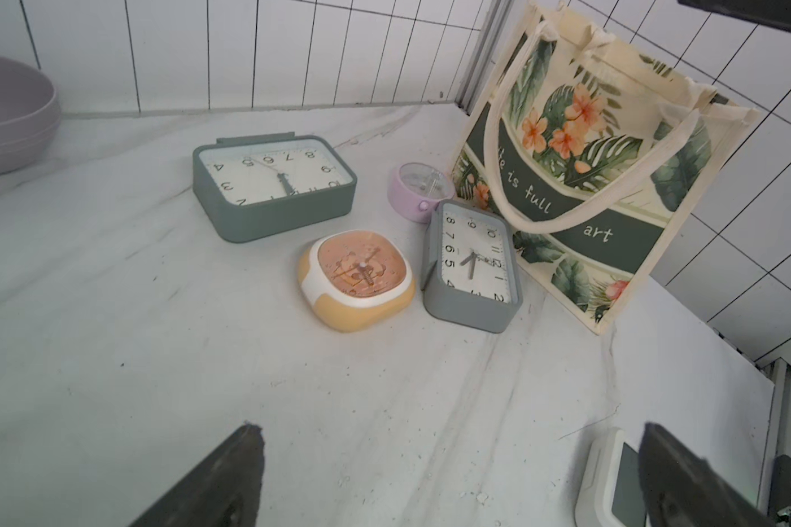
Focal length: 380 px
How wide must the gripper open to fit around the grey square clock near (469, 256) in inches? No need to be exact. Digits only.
4

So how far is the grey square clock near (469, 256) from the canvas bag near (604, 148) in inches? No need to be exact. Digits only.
7

